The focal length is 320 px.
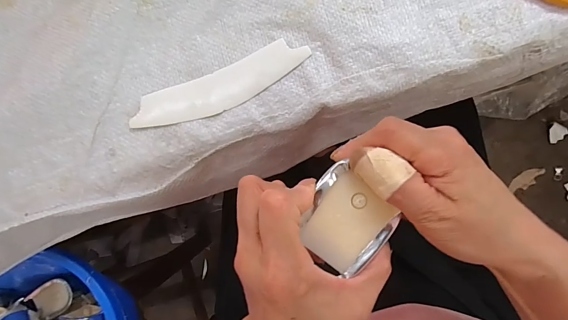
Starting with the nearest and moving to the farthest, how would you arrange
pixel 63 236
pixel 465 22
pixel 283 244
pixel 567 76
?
pixel 283 244, pixel 465 22, pixel 63 236, pixel 567 76

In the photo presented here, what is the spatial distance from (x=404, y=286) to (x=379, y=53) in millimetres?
227

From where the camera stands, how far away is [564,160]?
34.24 inches

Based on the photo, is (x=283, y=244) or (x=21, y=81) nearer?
(x=283, y=244)

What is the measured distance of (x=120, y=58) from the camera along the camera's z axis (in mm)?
270

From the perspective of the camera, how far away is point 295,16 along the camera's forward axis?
25.8 cm

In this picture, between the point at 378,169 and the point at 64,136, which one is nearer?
the point at 378,169

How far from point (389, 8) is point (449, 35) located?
0.05m

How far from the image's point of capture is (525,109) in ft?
2.60

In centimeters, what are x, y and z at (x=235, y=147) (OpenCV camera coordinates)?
(-4.1, -1.1, 27.0)

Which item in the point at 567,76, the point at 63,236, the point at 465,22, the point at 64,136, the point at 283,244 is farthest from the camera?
the point at 567,76

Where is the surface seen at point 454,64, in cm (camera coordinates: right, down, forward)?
(13.1, -7.3, 24.2)

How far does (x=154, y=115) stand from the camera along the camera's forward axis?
10.49 inches

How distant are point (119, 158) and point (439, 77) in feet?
0.88

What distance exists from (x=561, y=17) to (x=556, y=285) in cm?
19.2

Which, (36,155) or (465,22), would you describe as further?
(36,155)

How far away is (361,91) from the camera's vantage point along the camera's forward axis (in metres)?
0.25

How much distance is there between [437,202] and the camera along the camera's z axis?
0.16 metres

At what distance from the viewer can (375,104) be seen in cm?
26.4

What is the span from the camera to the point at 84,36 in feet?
0.87

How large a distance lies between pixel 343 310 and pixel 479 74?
0.700ft

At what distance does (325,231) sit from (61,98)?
0.24 m

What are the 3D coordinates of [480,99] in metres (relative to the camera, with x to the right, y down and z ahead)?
(0.470, -0.146, 0.755)
